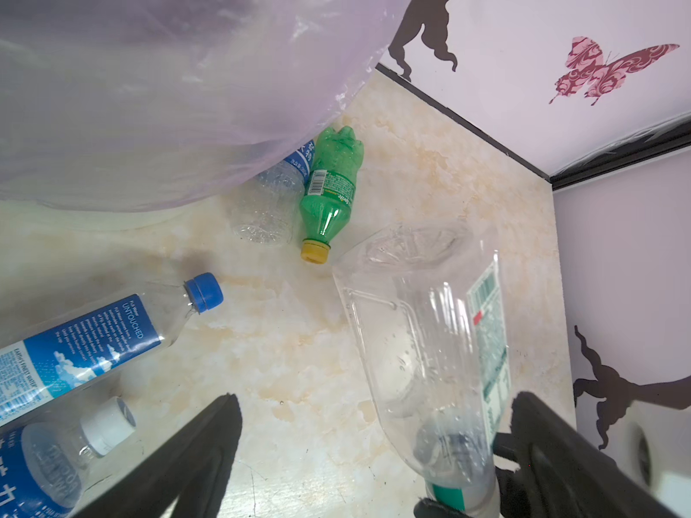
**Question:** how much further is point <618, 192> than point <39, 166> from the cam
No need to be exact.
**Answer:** Around 0.55 m.

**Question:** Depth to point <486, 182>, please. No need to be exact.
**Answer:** Around 0.58 m.

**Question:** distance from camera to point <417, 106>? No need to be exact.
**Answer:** Around 0.51 m.

